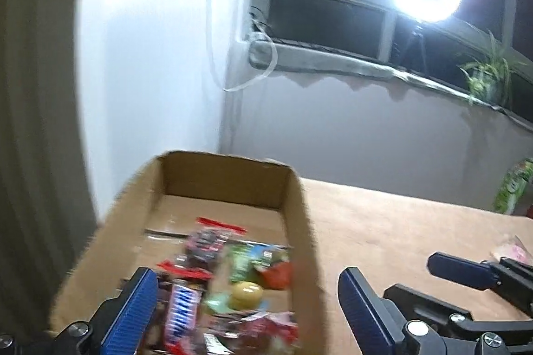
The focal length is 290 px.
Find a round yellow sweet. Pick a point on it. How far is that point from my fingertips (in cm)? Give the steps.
Where the fingertips would meet: at (247, 270), depth ≈ 13.1 cm
Round yellow sweet: at (247, 295), depth ≈ 21.7 cm
Ahead = object depth - fingertip depth = 21.7 - 13.1 = 8.6 cm
Right of the fingertips ≈ 0.0 cm
Down from the fingertips ≈ 4.3 cm
Distance = √(ahead² + right² + down²) = √(8.6² + 0.0² + 4.3²) = 9.6 cm
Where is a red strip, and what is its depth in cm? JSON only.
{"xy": [221, 225], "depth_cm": 28.7}
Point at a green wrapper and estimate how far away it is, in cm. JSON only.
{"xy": [248, 256], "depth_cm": 25.8}
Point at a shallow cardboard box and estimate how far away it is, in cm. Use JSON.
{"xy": [307, 252], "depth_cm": 23.1}
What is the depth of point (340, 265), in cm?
28.9
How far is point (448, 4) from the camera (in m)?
0.593
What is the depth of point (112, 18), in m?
0.168
